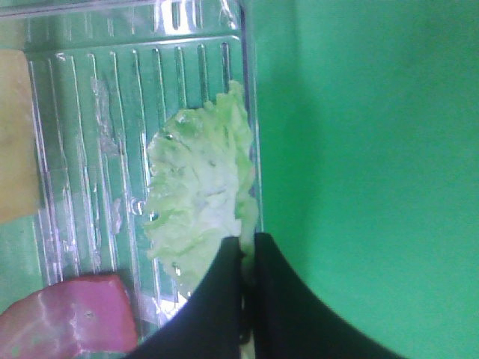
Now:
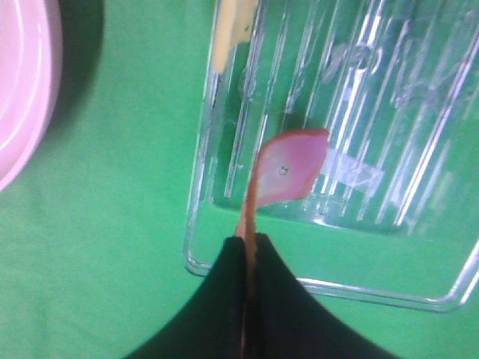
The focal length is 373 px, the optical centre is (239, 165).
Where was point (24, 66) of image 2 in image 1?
out of view
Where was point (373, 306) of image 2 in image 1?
out of view
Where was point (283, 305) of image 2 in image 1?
on the gripper
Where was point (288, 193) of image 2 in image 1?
[111, 347]
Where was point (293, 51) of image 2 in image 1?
[81, 212]
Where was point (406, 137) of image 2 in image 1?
hidden
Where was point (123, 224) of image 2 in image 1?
out of view
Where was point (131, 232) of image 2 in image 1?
out of view
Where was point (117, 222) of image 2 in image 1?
out of view
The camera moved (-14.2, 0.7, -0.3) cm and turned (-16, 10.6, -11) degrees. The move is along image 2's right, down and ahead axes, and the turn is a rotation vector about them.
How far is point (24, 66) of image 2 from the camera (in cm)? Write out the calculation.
Match in image 1: out of view, so can't triangulate
Estimated depth ≈ 17.8 cm
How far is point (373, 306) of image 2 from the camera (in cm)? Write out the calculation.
Match in image 1: out of view, so can't triangulate
Estimated depth ≈ 24.9 cm
